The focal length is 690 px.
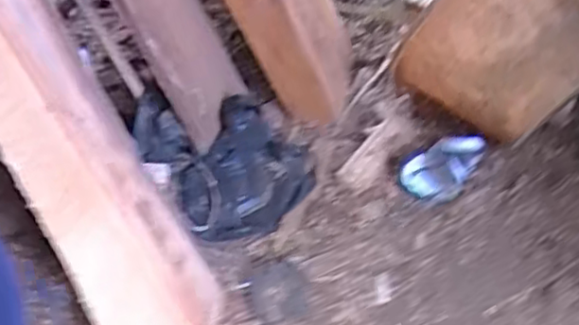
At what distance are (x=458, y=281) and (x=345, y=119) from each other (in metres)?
0.279

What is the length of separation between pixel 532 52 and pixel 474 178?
0.527ft

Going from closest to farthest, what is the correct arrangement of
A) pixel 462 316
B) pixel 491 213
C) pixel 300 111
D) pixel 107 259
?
pixel 107 259 → pixel 462 316 → pixel 491 213 → pixel 300 111

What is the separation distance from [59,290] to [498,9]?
542 millimetres

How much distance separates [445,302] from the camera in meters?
0.713

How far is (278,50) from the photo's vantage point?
820 mm

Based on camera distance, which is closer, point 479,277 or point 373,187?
point 479,277

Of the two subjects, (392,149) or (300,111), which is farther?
(300,111)

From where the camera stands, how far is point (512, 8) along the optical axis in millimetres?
722

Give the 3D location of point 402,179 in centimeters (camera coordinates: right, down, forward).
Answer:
(13.2, 1.9, 81.2)

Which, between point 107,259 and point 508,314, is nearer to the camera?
point 107,259

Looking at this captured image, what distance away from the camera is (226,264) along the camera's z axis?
2.449 ft

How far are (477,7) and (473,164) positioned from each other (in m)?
0.184

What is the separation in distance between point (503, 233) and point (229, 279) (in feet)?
1.002

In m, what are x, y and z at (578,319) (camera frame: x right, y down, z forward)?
(0.289, 0.157, 0.697)

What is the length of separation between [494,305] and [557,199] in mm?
161

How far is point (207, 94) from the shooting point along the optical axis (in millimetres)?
812

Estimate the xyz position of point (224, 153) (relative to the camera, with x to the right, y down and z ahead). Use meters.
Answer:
(-0.076, -0.011, 0.810)

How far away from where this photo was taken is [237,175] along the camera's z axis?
0.809 m

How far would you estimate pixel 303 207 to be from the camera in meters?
0.793

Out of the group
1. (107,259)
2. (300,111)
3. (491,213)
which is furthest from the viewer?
(300,111)

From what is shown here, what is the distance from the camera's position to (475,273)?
73.8cm

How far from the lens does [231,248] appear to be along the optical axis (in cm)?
75.9
